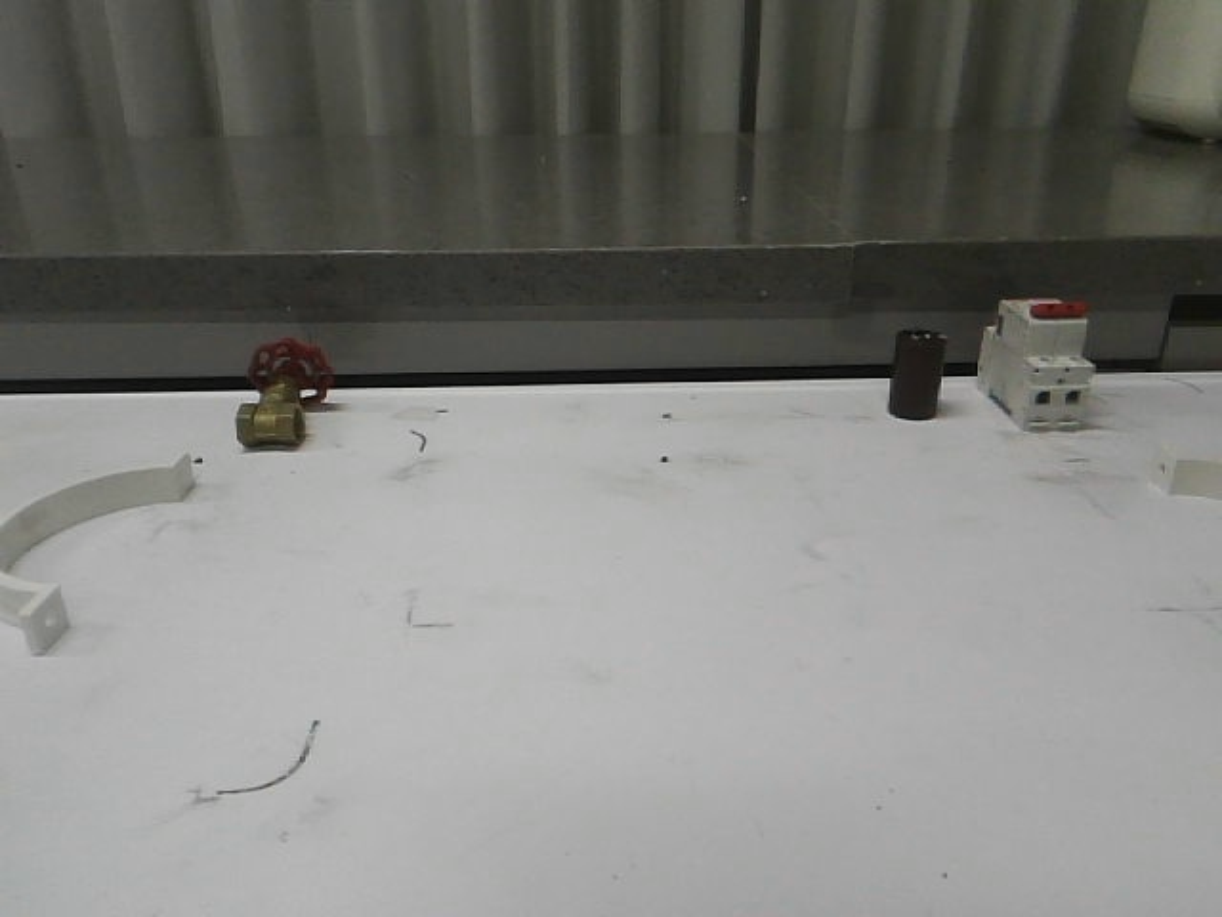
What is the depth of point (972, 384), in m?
0.636
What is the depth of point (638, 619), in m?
0.405
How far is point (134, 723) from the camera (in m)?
0.349
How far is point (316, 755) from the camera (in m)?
0.334
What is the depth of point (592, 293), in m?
0.628
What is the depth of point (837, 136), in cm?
124.7
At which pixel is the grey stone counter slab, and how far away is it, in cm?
(96, 226), 128.8 cm
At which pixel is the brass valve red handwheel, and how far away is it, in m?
(283, 367), 0.602 m
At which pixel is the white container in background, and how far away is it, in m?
(1175, 77), 1.014 m
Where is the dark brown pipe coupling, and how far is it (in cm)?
(917, 375), 57.7 cm
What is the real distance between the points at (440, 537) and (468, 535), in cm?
1.4
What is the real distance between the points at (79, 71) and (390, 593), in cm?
117.3
